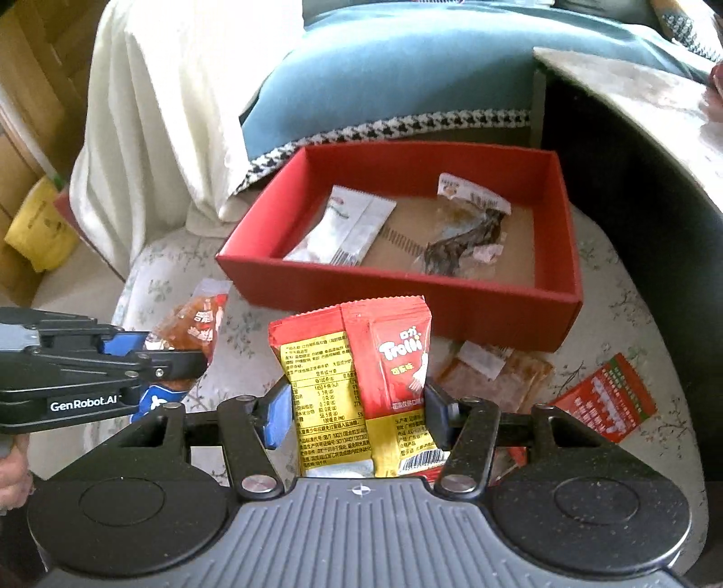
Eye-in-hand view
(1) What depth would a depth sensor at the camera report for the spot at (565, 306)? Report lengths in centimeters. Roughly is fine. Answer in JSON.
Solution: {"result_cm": 18}
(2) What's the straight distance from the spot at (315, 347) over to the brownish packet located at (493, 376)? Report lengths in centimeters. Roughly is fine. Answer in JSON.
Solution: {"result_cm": 16}
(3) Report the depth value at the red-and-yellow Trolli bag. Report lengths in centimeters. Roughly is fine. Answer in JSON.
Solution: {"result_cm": 13}
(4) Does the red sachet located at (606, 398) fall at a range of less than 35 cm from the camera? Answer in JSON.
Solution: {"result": true}
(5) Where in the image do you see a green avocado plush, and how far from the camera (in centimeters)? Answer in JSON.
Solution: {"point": null, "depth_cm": null}
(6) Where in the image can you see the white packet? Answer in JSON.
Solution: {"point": [348, 231]}
